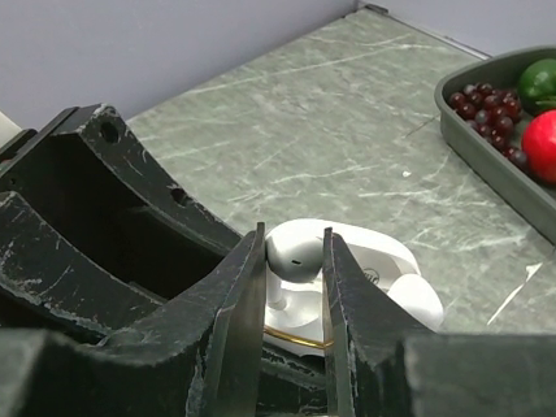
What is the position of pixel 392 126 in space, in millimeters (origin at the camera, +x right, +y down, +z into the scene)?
(152, -108, 661)

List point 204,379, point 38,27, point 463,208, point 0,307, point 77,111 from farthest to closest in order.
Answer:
point 38,27 → point 463,208 → point 77,111 → point 0,307 → point 204,379

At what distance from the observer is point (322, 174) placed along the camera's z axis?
60.8 cm

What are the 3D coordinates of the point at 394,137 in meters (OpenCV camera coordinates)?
(0.150, -0.092, 0.647)

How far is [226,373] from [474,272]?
0.468 metres

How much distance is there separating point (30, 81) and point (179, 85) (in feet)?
0.698

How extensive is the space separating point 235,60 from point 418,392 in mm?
826

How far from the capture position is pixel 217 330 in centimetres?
8.1

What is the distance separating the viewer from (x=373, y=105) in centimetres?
69.5

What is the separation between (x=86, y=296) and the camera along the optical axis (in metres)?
0.142

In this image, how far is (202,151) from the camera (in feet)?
2.128

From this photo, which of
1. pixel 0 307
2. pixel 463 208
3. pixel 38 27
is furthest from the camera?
pixel 38 27

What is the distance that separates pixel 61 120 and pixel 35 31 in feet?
1.662

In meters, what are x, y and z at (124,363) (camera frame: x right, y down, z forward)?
(-0.013, 0.013, 0.044)

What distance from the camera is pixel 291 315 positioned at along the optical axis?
16.2 centimetres

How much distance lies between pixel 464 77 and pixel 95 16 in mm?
469

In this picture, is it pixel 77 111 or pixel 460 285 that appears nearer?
pixel 77 111

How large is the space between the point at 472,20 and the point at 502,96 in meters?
0.230

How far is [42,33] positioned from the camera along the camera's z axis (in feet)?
1.975

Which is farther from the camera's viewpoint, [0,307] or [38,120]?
[38,120]

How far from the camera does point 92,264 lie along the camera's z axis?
147 millimetres

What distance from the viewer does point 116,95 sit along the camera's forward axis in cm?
71.2

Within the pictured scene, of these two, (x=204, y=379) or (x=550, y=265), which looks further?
(x=550, y=265)
